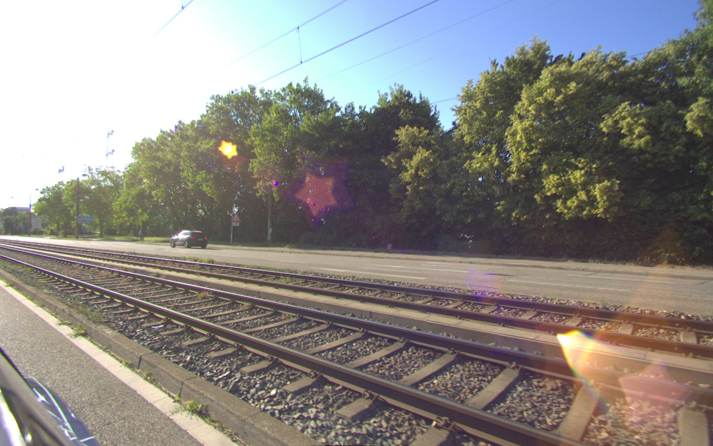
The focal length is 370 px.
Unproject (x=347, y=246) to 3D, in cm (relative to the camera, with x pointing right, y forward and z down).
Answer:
(-26, 3037, 199)

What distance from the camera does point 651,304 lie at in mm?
7527

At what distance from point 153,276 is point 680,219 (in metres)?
20.5

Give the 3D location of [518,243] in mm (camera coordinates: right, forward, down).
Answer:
(9427, 20905, 1205)

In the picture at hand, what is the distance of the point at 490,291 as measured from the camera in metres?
9.30

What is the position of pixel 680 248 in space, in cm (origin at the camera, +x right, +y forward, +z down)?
(1384, 1556, 109)

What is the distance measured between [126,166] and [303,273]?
199 feet

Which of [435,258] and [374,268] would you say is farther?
[435,258]

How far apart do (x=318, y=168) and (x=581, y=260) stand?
18921 mm

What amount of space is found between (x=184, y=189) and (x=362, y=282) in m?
44.9

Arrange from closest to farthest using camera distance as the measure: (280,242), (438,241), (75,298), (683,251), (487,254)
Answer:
1. (75,298)
2. (683,251)
3. (487,254)
4. (438,241)
5. (280,242)

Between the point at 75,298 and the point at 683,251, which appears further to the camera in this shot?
the point at 683,251

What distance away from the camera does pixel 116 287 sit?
9980mm

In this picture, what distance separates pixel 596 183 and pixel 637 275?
4817 mm

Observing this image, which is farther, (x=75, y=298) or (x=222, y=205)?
(x=222, y=205)

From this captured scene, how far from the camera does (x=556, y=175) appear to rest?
19.2 meters

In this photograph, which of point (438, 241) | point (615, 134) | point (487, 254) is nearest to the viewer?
point (615, 134)

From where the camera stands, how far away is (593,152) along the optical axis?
18.3 meters

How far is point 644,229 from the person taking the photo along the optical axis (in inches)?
642

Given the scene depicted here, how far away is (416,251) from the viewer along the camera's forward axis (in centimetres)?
2592

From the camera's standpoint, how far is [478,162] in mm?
21434

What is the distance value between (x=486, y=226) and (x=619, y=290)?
12.3 metres

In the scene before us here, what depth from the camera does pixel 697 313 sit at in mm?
6734
